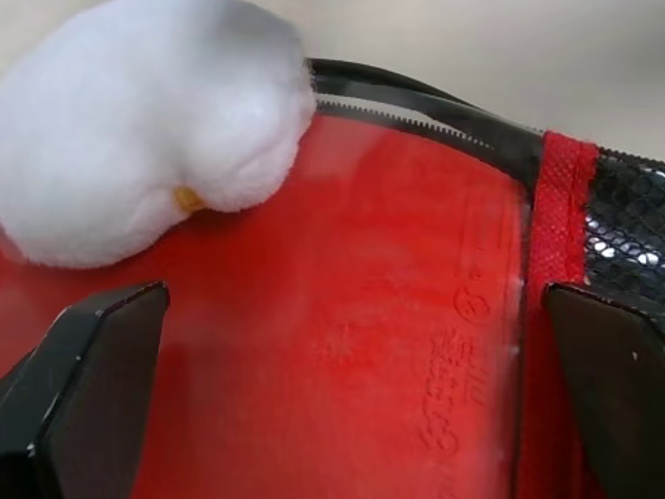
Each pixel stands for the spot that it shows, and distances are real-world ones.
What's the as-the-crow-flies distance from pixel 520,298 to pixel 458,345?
1.5cm
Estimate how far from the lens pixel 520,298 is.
10.8cm
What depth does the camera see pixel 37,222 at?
10.7cm
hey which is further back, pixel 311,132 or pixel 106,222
pixel 311,132
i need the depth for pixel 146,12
11.1cm
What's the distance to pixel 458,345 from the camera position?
10.5cm
